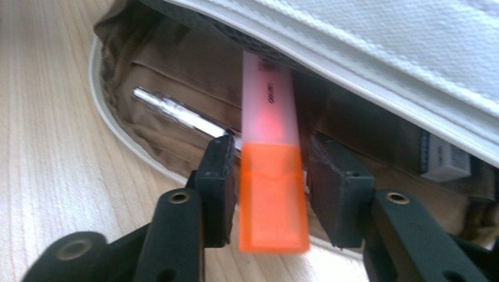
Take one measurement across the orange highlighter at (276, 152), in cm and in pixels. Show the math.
Actual size ≈ 2.0 cm
Opposite edges: (241, 152), (299, 152)
Size in the image = 299 - 241 = 58 px
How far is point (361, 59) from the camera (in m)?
0.070
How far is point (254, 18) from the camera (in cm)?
7.8
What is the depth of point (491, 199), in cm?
12.1
